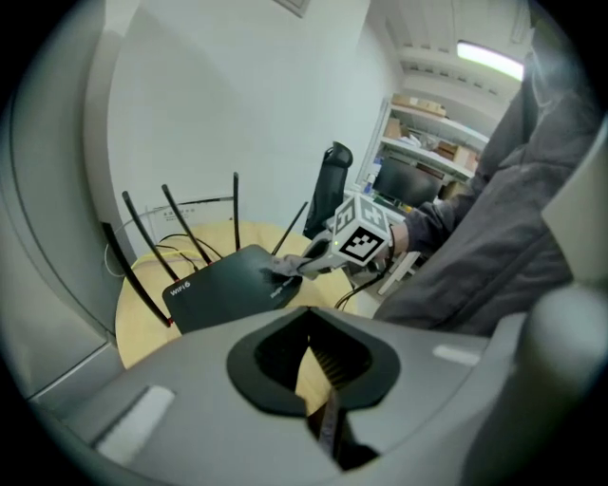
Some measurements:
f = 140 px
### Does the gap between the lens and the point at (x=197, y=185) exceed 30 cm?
yes

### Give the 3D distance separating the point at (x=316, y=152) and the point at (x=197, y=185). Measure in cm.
Measured in 3D, the distance from the point at (x=316, y=152) to the point at (x=197, y=185) is 58.1 cm.

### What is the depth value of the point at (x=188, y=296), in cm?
Along the camera's viewing axis, the point at (x=188, y=296) is 20.1 cm out.

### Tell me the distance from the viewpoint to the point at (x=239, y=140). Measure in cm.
The camera is separated from the point at (x=239, y=140) by 39.5 cm.

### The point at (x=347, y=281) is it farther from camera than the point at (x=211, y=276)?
yes

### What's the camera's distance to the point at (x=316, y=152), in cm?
The photo places the point at (x=316, y=152) at a depth of 67.8 cm.

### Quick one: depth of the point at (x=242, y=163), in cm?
From the lens, the point at (x=242, y=163) is about 45.0 cm away.

